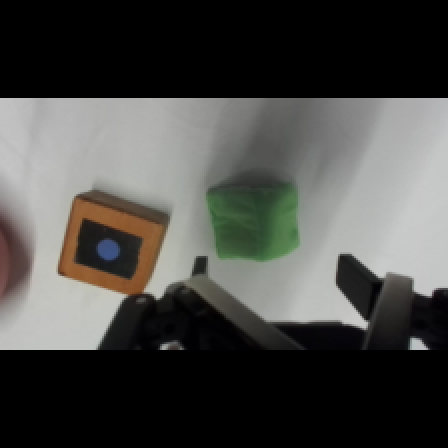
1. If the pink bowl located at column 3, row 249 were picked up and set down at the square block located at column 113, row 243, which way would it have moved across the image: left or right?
right
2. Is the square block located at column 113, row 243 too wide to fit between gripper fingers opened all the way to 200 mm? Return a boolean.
false
